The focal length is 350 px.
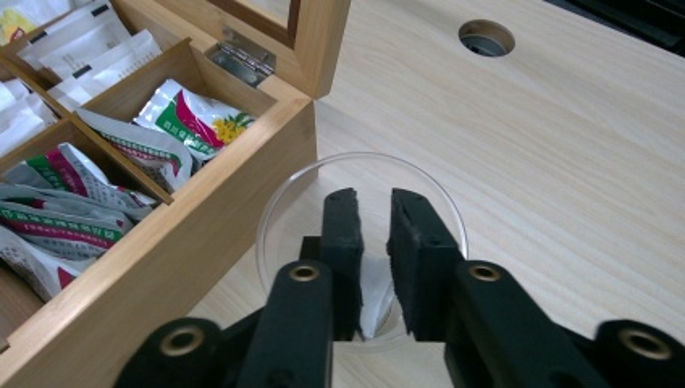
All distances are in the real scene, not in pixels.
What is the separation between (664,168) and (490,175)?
5.04 inches

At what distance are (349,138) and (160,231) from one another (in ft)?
0.492

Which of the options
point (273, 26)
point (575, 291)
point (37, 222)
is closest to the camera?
point (37, 222)

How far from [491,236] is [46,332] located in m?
0.222

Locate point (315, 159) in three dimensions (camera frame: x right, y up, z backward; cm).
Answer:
(-1.6, 2.1, -21.8)

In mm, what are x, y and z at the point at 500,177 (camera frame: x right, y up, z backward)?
(109, 11, -242)

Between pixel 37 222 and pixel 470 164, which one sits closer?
pixel 37 222

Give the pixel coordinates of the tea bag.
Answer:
(372, 295)

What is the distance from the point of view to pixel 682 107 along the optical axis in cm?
27.7

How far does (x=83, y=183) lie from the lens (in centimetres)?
14.9

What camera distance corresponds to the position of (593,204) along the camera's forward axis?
0.766 ft

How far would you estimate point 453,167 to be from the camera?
0.803ft

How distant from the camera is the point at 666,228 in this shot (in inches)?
8.93

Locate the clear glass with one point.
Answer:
(451, 212)

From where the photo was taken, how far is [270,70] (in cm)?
18.0

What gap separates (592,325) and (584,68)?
0.709 feet

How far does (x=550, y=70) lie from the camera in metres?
0.293

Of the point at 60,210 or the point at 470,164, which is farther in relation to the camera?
the point at 470,164

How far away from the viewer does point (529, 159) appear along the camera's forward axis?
249 millimetres
